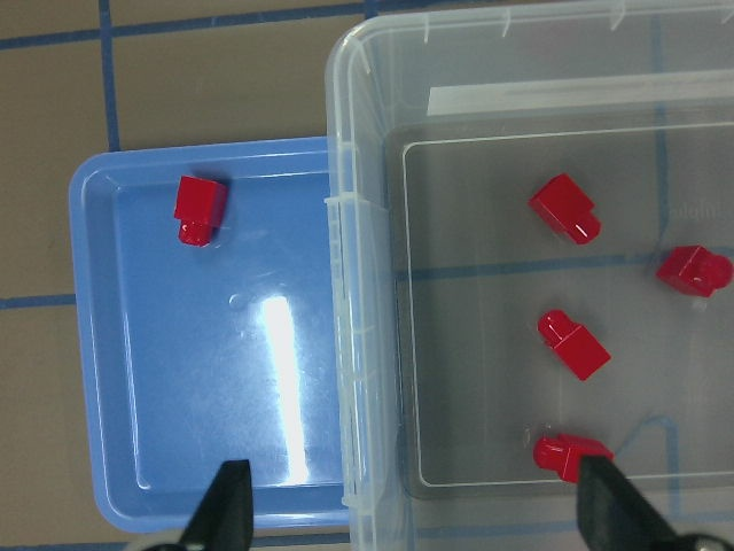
how much left or right till im lined up with the blue tray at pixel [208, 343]
Roughly is fine. -> left 0.16 metres
If the hand keeps moving straight where it points, how far until the fingertips are level with the blue tray? Roughly is fine. -> approx. 0.32 metres
